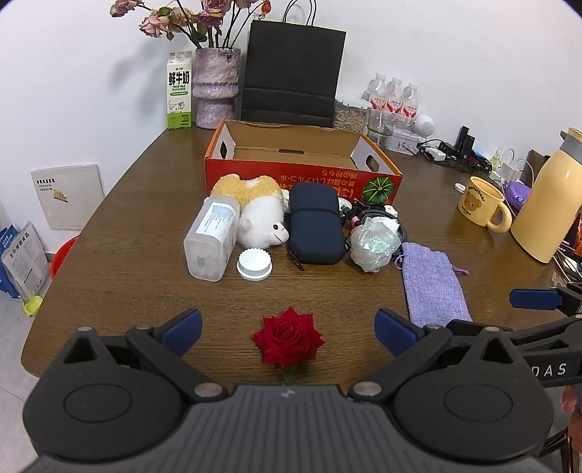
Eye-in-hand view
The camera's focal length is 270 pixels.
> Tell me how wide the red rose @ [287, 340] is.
Maybe 5.4 centimeters.
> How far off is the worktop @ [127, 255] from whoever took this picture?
That's 31.1 centimeters.
